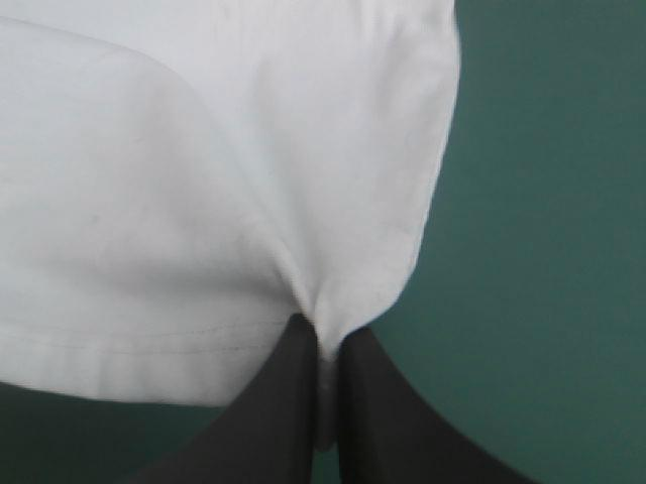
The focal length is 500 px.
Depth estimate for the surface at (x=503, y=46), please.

around 0.311 m

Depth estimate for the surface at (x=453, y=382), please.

around 0.285 m

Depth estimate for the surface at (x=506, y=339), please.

around 0.288 m

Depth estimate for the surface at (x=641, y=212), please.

around 0.295 m

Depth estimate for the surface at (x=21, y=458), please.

around 0.276 m

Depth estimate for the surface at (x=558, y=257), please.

around 0.293 m

